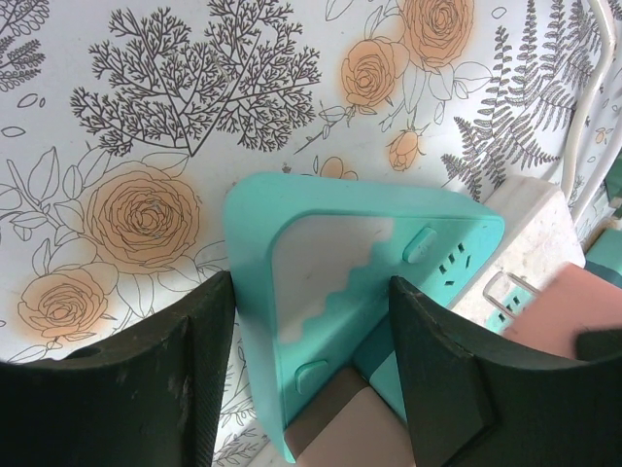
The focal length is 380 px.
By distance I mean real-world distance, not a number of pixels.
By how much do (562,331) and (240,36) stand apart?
14.5 cm

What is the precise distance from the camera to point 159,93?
12.6cm

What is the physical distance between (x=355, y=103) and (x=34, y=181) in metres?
0.120

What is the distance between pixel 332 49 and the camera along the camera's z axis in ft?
0.483

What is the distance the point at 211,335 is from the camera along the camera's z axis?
115 mm

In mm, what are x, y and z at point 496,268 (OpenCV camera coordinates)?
(96, 17, 192)

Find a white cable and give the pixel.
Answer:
(585,97)

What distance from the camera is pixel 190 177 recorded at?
14.0 cm

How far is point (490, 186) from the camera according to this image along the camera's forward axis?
21.5cm

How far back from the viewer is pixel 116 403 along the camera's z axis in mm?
61

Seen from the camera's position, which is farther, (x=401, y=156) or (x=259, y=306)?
(x=401, y=156)

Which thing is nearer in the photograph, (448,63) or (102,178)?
(102,178)

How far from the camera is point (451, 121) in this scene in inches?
7.31

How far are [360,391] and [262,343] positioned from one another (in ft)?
0.142

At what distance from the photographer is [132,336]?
86 millimetres

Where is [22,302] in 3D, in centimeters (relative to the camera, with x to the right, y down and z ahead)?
(-9.8, 2.3, 13.0)

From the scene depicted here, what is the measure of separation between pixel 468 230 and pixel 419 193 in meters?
0.027

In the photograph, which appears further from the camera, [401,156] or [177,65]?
[401,156]
